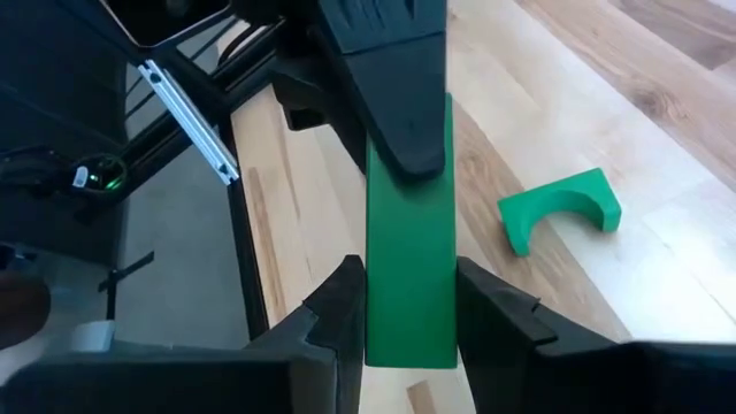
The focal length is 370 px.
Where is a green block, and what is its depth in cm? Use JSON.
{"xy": [409, 225], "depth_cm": 9.9}
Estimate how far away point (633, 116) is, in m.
0.241
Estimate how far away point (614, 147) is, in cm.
23.9
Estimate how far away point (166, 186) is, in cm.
194.9
